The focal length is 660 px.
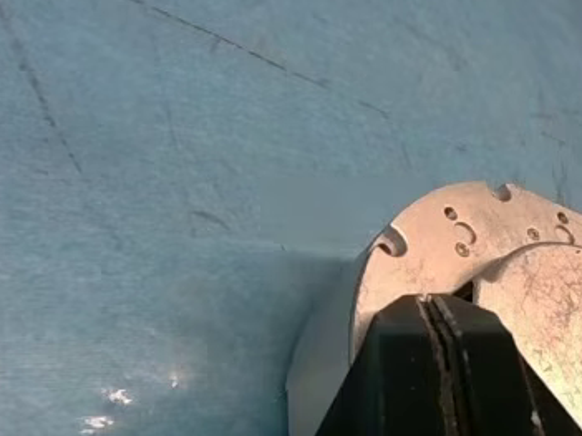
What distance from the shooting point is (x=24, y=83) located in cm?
13.6

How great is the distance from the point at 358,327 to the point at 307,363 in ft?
0.07

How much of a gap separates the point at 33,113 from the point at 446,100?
0.14 metres

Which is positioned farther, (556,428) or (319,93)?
(319,93)

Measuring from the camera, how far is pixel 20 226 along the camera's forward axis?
12.0 centimetres

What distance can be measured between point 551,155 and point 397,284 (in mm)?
163

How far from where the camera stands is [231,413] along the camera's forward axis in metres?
0.12

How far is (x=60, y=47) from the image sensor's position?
5.72 inches

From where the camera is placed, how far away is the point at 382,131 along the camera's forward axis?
194 millimetres

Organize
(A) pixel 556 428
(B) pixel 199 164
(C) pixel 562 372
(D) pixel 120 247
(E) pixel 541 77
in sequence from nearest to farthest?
1. (A) pixel 556 428
2. (C) pixel 562 372
3. (D) pixel 120 247
4. (B) pixel 199 164
5. (E) pixel 541 77

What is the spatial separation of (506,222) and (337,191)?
2.00 inches

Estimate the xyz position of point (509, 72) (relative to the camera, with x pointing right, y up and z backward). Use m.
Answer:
(0.090, 0.060, -0.264)

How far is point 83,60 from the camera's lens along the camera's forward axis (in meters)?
0.15

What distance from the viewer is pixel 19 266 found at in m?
0.12

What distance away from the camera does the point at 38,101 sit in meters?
0.14

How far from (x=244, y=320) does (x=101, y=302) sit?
2.8cm

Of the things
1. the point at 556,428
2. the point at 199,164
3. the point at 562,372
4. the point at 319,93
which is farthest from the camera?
the point at 319,93

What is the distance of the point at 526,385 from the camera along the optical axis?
69mm

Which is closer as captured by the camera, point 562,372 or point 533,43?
point 562,372

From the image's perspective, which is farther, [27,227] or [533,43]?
[533,43]

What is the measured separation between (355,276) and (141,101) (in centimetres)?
6.6

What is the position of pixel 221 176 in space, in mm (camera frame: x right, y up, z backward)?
(-15, 9, -151)

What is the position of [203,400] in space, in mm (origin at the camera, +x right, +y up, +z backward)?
(-16, -33, -120)
